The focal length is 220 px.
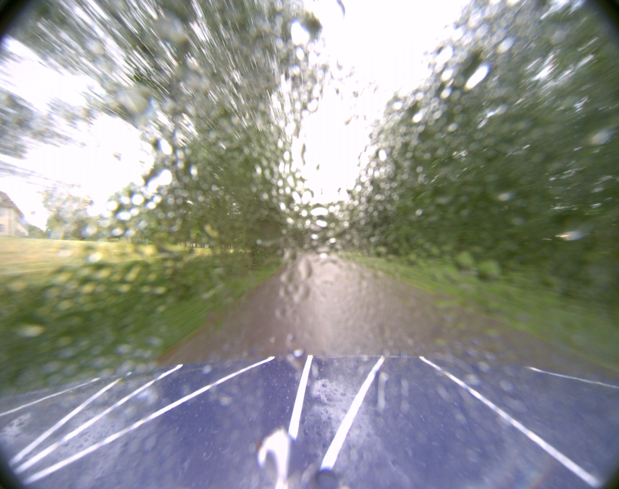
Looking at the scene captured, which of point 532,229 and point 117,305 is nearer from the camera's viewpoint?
point 117,305

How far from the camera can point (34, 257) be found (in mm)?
12891

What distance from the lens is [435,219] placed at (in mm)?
17950

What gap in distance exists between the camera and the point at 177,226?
253 inches

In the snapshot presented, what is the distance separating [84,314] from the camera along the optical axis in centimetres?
450

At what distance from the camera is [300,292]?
781 cm

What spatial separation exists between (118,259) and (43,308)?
11.8m

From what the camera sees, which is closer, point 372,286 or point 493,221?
point 372,286

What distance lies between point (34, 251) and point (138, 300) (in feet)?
58.9

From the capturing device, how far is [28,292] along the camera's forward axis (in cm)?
493

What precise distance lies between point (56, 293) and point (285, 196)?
27.1 feet

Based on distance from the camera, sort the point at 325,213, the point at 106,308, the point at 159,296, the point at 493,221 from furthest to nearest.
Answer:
the point at 325,213, the point at 493,221, the point at 159,296, the point at 106,308

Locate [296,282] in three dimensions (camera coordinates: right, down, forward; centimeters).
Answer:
(-63, 160, 972)

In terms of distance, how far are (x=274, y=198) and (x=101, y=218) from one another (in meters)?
80.4

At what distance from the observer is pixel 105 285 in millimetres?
6057

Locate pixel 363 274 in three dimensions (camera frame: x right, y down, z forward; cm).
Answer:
(296, 158, 1231)

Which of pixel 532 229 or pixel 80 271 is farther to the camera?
pixel 532 229

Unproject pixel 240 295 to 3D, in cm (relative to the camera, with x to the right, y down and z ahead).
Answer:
(-244, 168, 753)

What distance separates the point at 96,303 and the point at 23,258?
13.5m

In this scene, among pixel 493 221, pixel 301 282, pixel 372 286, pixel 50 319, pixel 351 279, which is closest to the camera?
pixel 50 319

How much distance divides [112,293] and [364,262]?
13.8m

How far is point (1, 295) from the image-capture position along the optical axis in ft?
15.1

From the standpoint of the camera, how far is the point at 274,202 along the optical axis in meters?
11.8
